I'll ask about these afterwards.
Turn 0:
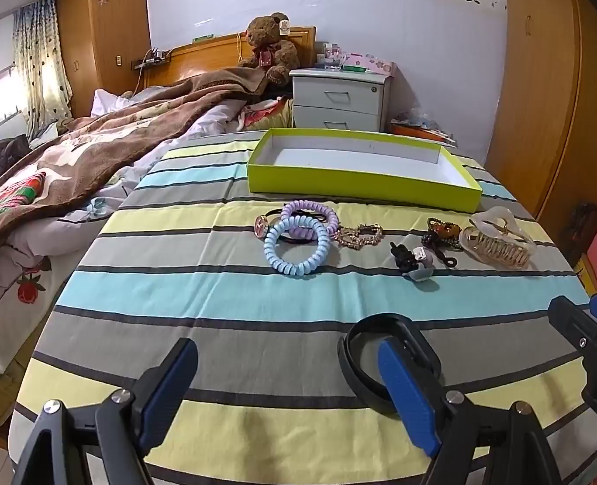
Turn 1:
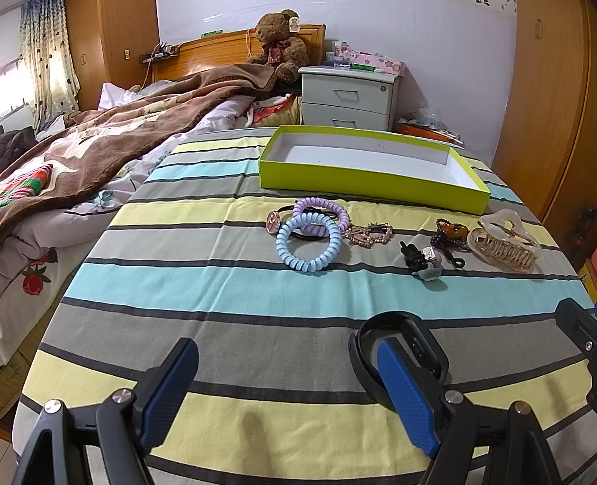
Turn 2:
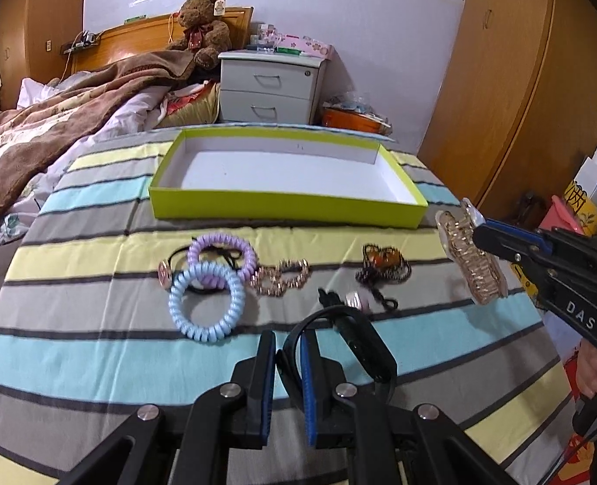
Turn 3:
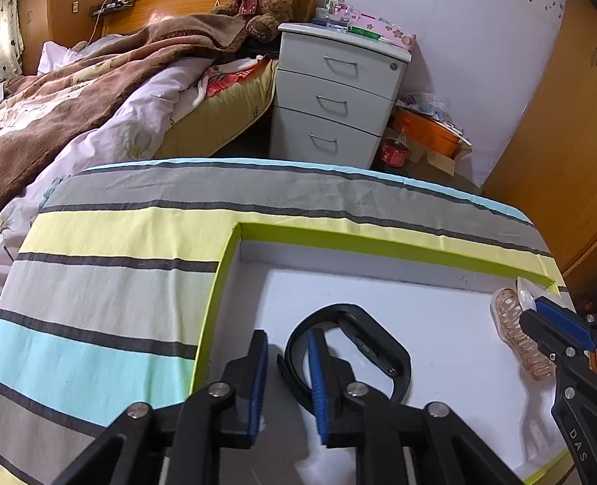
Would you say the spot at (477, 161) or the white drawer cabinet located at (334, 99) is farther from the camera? The spot at (477, 161).
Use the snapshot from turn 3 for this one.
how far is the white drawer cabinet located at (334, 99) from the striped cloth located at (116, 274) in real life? 836 millimeters.
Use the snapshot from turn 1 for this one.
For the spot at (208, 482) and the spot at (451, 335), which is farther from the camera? The spot at (451, 335).
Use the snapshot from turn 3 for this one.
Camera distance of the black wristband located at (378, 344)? 119 millimeters.
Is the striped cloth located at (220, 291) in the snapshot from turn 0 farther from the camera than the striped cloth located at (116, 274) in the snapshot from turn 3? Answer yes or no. Yes.
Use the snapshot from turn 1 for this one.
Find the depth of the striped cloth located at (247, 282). 198 millimeters.
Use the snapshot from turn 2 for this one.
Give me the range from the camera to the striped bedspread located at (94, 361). 127 millimeters.
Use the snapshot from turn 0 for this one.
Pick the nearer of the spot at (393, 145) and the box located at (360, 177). The box located at (360, 177).
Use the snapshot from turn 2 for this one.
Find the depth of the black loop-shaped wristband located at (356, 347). 130 millimeters.
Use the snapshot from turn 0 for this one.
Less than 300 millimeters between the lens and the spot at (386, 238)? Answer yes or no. Yes.
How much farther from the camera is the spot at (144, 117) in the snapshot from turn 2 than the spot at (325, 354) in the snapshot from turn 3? 563 millimeters.
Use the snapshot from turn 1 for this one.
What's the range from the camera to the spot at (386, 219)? 263 millimeters.
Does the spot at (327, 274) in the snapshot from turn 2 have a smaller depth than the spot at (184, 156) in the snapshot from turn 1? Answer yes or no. Yes.
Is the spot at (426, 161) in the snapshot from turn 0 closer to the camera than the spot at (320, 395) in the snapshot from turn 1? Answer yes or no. No.
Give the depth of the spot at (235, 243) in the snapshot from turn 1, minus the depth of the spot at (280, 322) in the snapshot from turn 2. 53 millimeters.
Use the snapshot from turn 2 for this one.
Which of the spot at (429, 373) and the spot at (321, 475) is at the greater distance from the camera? The spot at (429, 373).
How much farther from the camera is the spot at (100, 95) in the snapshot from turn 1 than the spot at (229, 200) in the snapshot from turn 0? 1210 millimeters.
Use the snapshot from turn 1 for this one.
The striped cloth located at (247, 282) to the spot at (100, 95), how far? 2391 millimeters.
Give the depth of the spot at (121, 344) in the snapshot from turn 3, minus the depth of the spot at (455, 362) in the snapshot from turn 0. -31 millimeters.
